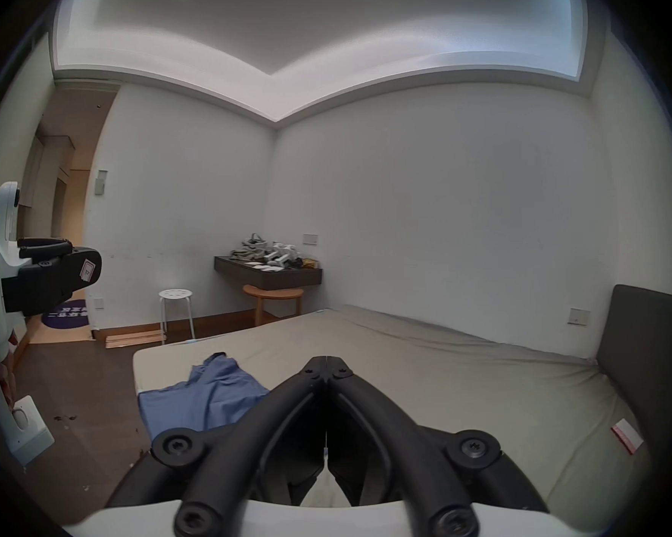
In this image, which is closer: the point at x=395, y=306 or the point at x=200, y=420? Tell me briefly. It looks like the point at x=200, y=420 is nearer.
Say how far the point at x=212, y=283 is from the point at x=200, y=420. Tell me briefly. About 1.86 m.
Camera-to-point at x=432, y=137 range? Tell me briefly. Roughly 1.27 m from the viewpoint.
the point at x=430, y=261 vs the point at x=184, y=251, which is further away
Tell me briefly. Probably the point at x=184, y=251.
